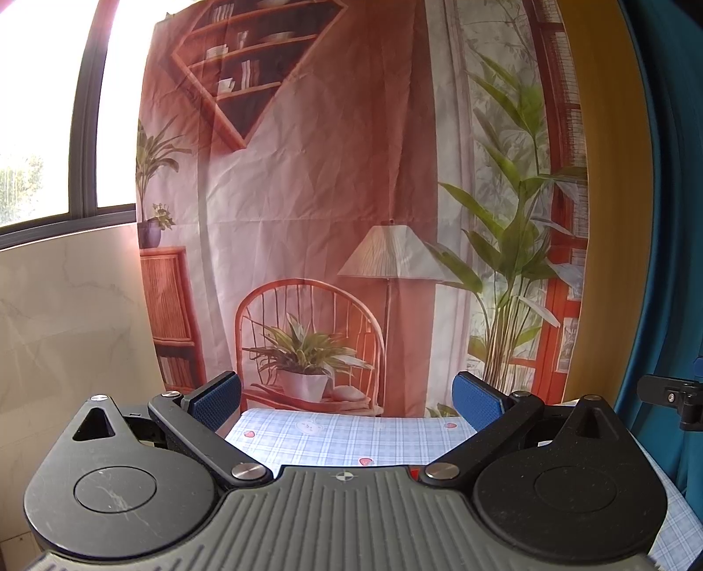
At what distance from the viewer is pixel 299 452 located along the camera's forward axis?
601 millimetres

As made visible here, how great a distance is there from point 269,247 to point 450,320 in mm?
448

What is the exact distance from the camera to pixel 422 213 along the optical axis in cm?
67.4

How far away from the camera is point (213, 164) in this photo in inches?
28.49

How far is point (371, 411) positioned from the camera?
0.829 metres

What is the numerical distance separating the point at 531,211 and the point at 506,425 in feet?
2.259

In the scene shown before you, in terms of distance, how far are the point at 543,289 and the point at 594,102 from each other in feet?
1.618

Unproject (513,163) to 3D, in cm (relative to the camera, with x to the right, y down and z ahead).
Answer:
(36.0, -28.1, 60.4)

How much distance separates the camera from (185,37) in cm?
63.0

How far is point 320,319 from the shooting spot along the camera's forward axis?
2.551 feet

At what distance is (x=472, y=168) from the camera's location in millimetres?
627

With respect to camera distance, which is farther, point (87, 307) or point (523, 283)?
point (87, 307)

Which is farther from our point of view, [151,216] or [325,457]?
[151,216]

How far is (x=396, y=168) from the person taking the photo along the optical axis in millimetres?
658

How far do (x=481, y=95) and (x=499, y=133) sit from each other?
3.73 inches

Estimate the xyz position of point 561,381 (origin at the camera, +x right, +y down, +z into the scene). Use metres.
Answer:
(0.549, 0.221, 0.689)

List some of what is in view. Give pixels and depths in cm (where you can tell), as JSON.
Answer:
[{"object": "window", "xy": [48, 131]}, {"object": "hanging backdrop", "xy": [334, 211], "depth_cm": 70.5}, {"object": "worktop", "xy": [347, 439], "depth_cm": 64.4}]
